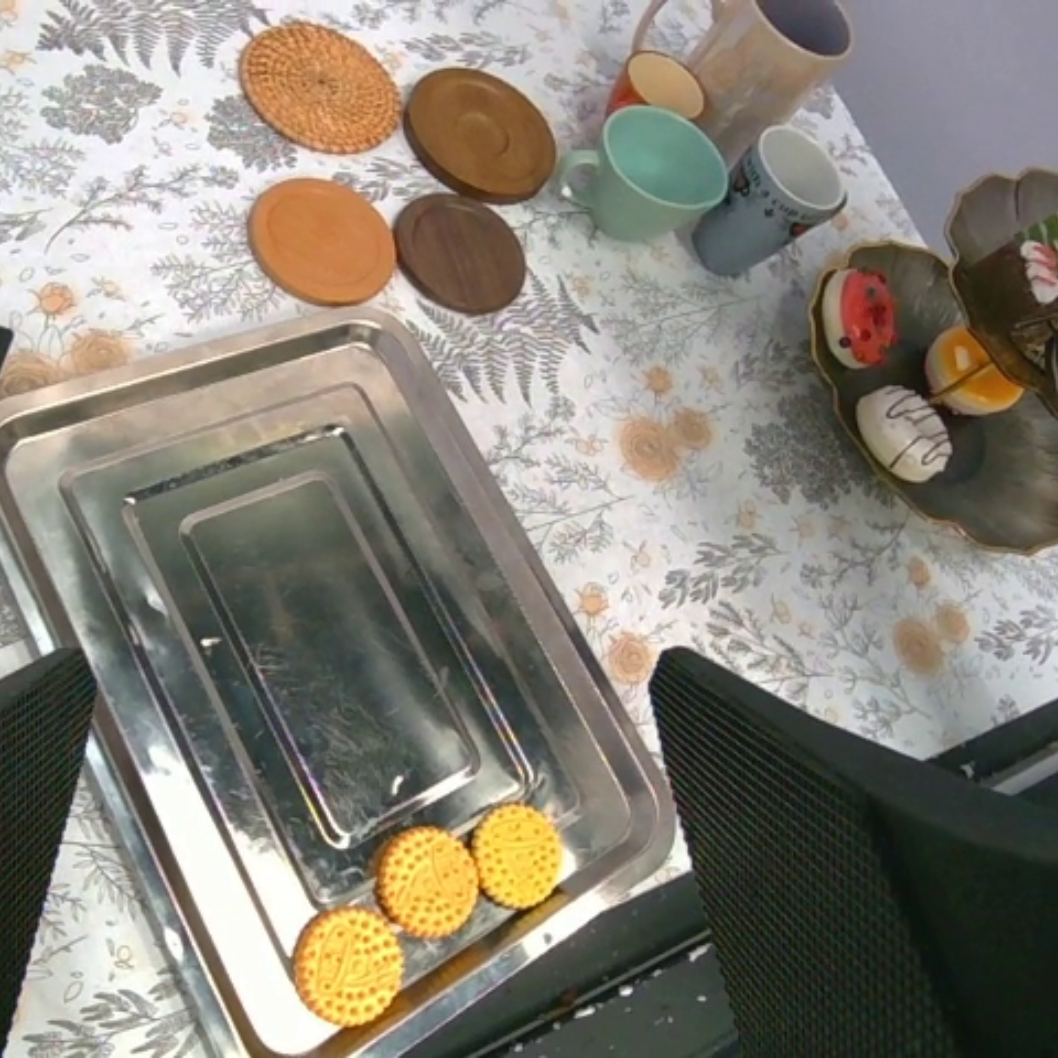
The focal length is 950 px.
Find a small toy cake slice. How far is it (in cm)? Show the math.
Position in the image: (856, 298)
Endpoints: (858, 270), (858, 366)
Span in the image = 366 - 270 = 96 px
Real span: about 6.7 cm
Depth = focal length * real span / span in the image = 950 * 6.7 / 96 = 66.3 cm
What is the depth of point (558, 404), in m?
0.585
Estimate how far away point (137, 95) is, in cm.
56.5
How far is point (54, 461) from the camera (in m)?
0.461
